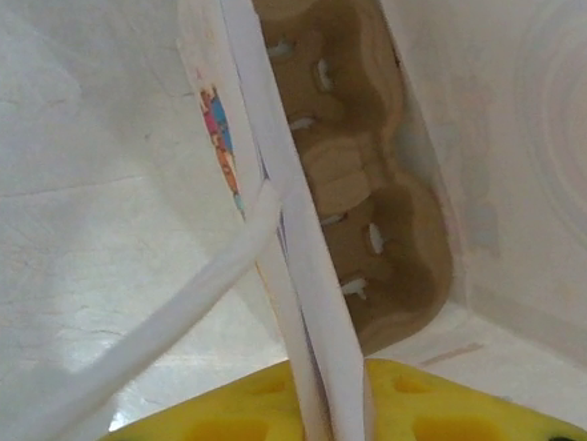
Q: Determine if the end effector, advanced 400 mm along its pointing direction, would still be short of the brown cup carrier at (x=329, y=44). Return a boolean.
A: False
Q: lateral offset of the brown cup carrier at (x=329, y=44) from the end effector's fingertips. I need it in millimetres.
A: 3 mm to the left.
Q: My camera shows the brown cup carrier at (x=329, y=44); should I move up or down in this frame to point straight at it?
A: Up.
